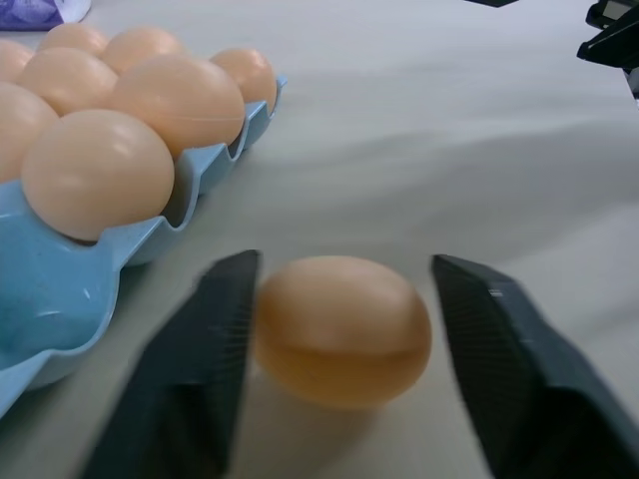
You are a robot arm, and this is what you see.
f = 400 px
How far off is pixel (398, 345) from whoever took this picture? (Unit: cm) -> about 8.9 centimeters
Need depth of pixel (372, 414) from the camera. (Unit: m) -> about 0.104 meters
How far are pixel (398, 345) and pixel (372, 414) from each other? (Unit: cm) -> about 2.7 centimeters
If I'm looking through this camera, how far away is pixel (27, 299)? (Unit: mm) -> about 120 millimeters
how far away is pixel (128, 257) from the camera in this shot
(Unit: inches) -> about 4.6 inches
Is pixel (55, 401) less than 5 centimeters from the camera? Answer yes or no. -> no
